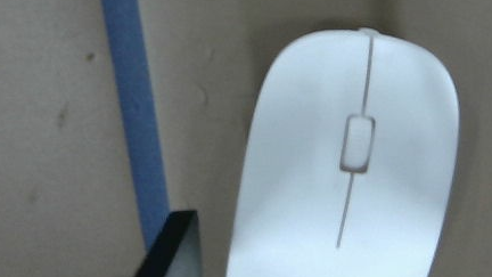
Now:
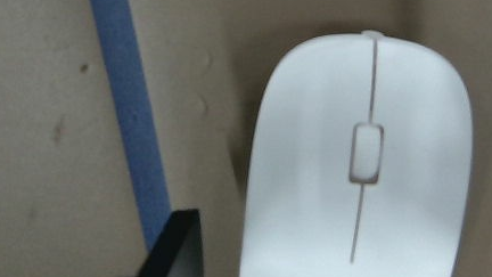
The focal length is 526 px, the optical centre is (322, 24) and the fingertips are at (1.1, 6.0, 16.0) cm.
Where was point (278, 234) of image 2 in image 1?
[272, 218]
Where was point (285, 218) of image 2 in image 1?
[279, 203]
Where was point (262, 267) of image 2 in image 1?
[256, 249]
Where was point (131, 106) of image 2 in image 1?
[134, 95]
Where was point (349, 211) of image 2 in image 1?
[338, 198]
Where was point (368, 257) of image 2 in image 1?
[354, 242]
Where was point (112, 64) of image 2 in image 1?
[118, 54]
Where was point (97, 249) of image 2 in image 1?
[94, 232]
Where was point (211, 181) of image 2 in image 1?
[208, 169]
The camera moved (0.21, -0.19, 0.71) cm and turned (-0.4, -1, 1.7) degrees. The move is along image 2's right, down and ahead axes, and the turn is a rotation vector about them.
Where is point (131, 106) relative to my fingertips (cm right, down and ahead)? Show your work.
Same point in image 1: (134, 95)
Lens distortion: small
With the camera's turn undone = (134, 95) rotated by (0.4, 1, -1.7) degrees = (147, 96)
Shift in x = 147 − 131 = 16 px
Pixels from centre = 147 − 322 = -175 px
Depth = (focal length × move right − pixels from centre × move ahead) ÷ shift = (526 × 0.21 − (-175) × 0.71) ÷ 16 = (110.46 − (-124.25)) ÷ 16 = 234.71 ÷ 16 = 14.7 cm
Right of the camera = (x − centre x) × depth ÷ focal length = (131 − 322) × 14.7 ÷ 526 = -5.3 cm
Down from the camera = (y − centre y) × depth ÷ focal length = (106 − 24) × 14.7 ÷ 526 = 2.3 cm
Offset = (right, down, depth) − fingertips = (-5.3, 2.3, 14.7) − (1.1, 6.0, 16.0) = (-6.4, -3.7, -1.3) cm
Between the fingers? no
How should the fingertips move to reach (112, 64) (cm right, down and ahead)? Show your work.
Same point in image 1: (118, 54)
Lens distortion: small
With the camera's turn undone = (118, 54) rotated by (0.4, 1, -1.7) degrees = (129, 56)
Shift in x = 129 − 112 = 17 px
Pixels from centre = 129 − 322 = -193 px
Depth = (focal length × move right − pixels from centre × move ahead) ÷ shift = (526 × 0.21 − (-193) × 0.71) ÷ 17 = (110.46 − (-137.03)) ÷ 17 = 247.49 ÷ 17 = 14.6 cm
Right of the camera = (x − centre x) × depth ÷ focal length = (112 − 322) × 14.6 ÷ 526 = -5.8 cm
Down from the camera = (y − centre y) × depth ÷ focal length = (64 − 24) × 14.6 ÷ 526 = 1.1 cm
Offset = (right, down, depth) − fingertips = (-5.8, 1.1, 14.6) − (1.1, 6.0, 16.0) = (-6.9, -4.9, -1.4) cm
Between the fingers? no
